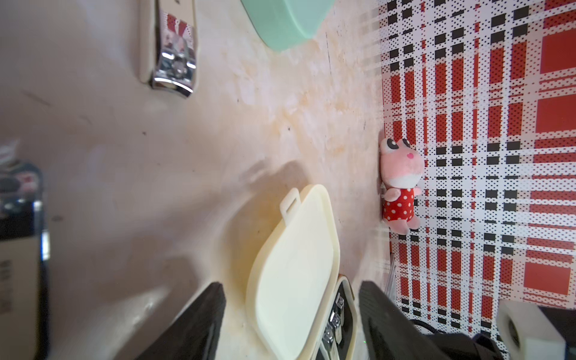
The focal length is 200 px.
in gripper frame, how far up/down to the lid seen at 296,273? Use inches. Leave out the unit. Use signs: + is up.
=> -1.3
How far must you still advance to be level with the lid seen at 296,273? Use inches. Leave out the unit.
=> 1.5
